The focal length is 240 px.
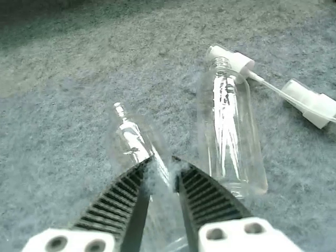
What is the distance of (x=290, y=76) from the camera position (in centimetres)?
21.5

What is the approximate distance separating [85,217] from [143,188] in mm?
30

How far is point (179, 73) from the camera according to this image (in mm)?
232

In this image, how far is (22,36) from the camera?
28.7 centimetres

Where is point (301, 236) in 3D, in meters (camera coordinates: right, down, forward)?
(0.087, 0.072, 0.153)

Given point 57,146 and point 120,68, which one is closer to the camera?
point 57,146

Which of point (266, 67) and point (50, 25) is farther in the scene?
point (50, 25)

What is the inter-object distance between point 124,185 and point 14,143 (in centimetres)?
15.6

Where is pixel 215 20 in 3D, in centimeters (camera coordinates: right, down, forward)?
(5.3, -11.6, 26.4)

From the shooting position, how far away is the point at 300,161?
177 mm

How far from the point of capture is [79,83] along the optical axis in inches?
9.43

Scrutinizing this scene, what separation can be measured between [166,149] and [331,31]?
206 mm

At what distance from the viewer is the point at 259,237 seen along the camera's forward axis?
0.241 ft

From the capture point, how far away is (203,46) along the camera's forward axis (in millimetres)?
246

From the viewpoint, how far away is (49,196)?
0.605 feet

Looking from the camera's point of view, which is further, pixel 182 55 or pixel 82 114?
pixel 182 55

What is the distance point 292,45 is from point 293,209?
158 mm

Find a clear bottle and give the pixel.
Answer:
(132,142)
